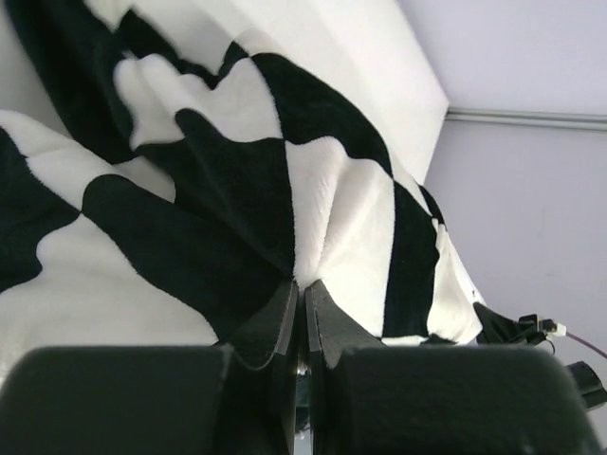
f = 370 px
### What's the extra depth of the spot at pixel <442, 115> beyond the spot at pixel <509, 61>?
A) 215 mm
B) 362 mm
A

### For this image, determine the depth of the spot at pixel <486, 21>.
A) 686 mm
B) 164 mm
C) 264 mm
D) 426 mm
A

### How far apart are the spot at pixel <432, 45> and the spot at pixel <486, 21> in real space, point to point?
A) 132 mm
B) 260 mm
A

